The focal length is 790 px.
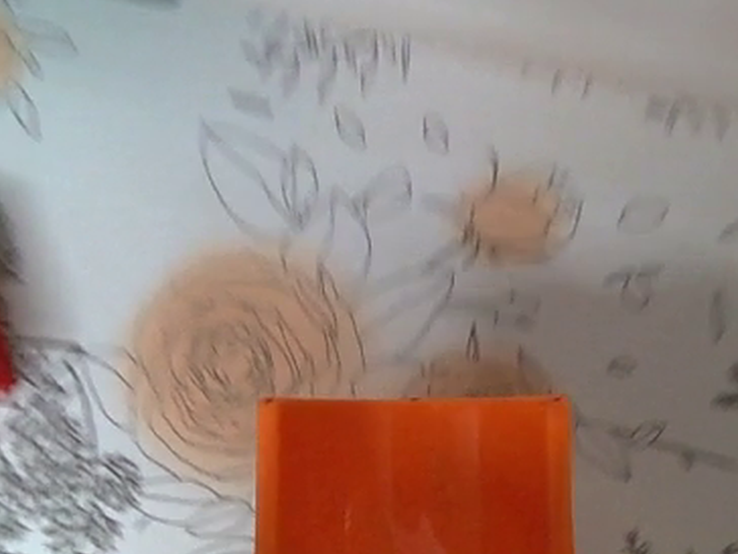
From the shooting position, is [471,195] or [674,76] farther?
[471,195]

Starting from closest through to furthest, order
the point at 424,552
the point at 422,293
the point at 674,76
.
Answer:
1. the point at 424,552
2. the point at 674,76
3. the point at 422,293

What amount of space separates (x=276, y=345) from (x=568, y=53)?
0.067m

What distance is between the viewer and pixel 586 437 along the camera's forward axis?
131mm

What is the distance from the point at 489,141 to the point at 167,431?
77 millimetres

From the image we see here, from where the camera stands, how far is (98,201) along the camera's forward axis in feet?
0.487

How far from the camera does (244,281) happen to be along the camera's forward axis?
14.3cm

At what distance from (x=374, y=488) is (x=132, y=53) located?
4.29 inches

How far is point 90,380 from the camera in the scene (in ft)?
0.461

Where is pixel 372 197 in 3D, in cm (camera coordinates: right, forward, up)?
(0.1, 14.4, 1.4)

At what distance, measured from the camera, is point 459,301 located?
0.455ft

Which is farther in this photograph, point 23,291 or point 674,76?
point 23,291

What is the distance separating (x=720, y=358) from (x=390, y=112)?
7.3 cm

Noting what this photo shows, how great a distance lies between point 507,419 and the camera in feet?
0.272

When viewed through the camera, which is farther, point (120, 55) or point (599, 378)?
point (120, 55)

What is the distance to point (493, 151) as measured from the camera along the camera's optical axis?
0.145 m

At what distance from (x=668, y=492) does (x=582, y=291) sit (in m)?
0.037

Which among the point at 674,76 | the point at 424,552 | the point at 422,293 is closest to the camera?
the point at 424,552

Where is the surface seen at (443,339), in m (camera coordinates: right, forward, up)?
(0.013, 0.137, -0.011)

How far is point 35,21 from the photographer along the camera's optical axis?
158 millimetres

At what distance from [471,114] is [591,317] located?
0.140ft

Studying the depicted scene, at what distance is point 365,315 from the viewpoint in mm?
139

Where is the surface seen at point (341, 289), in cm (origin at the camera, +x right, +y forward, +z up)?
(-0.5, 14.1, -0.2)
